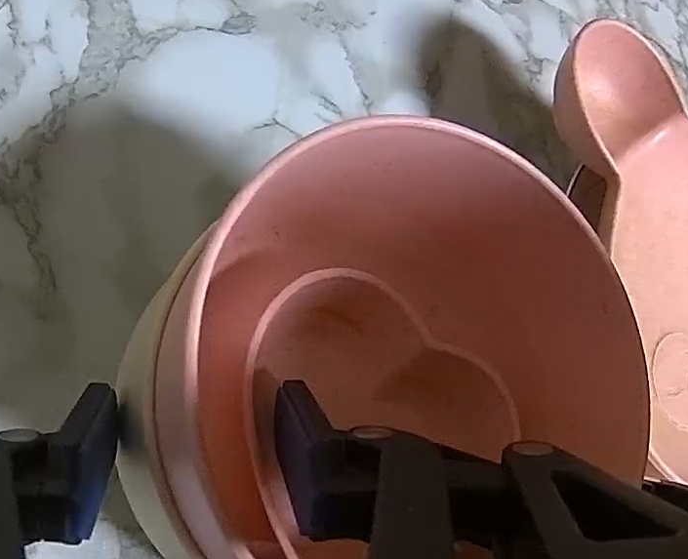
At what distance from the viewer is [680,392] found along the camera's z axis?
29.5 centimetres

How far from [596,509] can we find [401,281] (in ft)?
0.315

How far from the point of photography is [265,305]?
164 mm

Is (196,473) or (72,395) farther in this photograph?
(72,395)

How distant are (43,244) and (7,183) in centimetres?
2.1

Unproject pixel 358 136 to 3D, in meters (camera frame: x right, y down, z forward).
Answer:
(0.003, -0.028, 0.143)

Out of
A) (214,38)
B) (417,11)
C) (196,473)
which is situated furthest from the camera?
(417,11)

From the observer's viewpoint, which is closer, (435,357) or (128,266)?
(435,357)

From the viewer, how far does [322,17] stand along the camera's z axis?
0.903 feet

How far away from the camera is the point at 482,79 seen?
1.032ft

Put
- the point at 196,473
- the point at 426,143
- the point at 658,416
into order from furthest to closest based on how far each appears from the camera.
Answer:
the point at 658,416 > the point at 426,143 > the point at 196,473

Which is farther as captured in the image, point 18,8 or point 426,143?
point 18,8

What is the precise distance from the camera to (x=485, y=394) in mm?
172

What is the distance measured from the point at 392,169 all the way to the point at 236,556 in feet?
0.283

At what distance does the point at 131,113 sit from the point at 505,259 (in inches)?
4.97

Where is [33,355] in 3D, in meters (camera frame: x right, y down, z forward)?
(-0.082, 0.021, 0.183)

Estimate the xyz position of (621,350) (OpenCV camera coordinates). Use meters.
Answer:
(0.062, 0.016, 0.155)

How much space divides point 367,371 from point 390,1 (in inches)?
7.37

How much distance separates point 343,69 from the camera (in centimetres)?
27.2

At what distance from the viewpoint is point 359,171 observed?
0.505 feet

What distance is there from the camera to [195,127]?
0.231m

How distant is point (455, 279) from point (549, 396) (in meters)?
0.036

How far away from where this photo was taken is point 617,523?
8.3 centimetres
